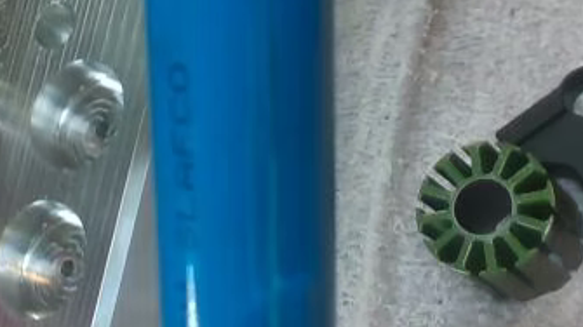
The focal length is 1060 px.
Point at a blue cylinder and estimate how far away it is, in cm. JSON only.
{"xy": [239, 0], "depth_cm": 7.4}
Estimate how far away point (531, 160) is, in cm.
29.2
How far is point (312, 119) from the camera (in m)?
0.077
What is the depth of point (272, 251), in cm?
7.7
